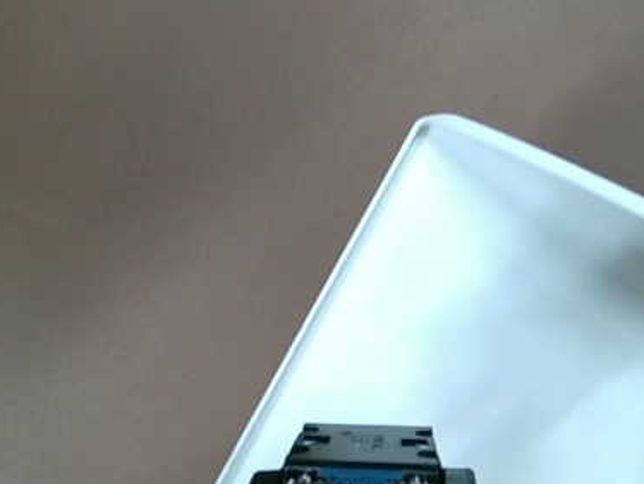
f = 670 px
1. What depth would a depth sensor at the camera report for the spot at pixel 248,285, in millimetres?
It's 388 millimetres away.
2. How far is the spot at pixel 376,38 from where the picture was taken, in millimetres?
It's 373 millimetres away.
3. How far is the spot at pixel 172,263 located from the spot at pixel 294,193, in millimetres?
Estimated: 80 millimetres.
